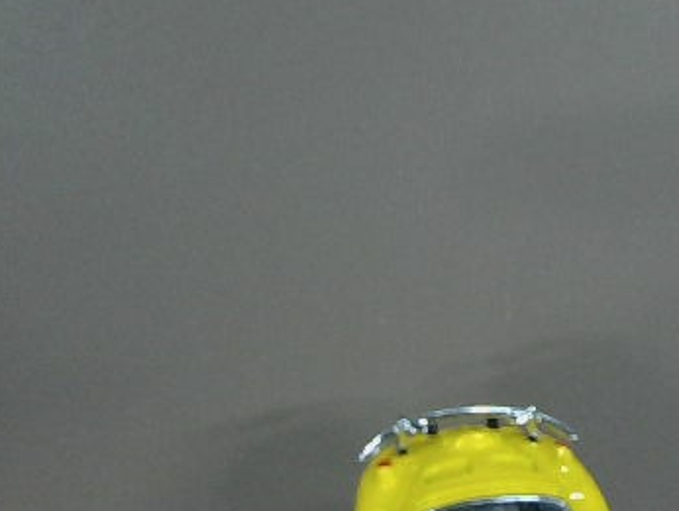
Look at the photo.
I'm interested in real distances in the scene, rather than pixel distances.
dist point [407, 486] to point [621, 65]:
151 mm.
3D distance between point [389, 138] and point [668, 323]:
89 mm.
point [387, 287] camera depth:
233 mm.
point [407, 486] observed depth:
161 mm.
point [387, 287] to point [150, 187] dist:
71 mm.
